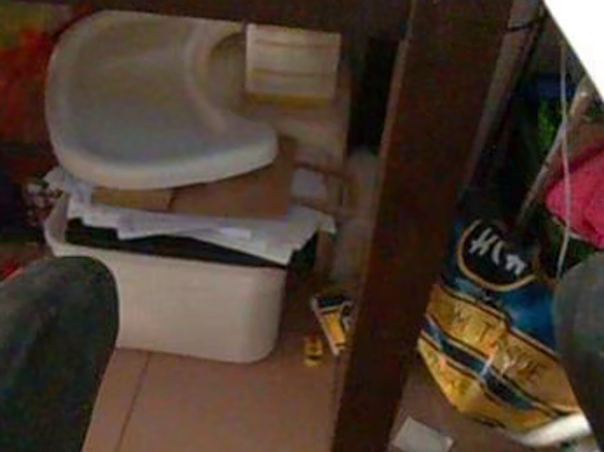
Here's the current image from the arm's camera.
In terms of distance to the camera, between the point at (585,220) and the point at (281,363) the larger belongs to the point at (281,363).
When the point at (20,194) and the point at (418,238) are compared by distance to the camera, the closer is the point at (418,238).
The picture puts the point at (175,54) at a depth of 106 centimeters.
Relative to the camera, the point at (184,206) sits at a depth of 88 centimeters.
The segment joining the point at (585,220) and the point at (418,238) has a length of 41 centimeters.
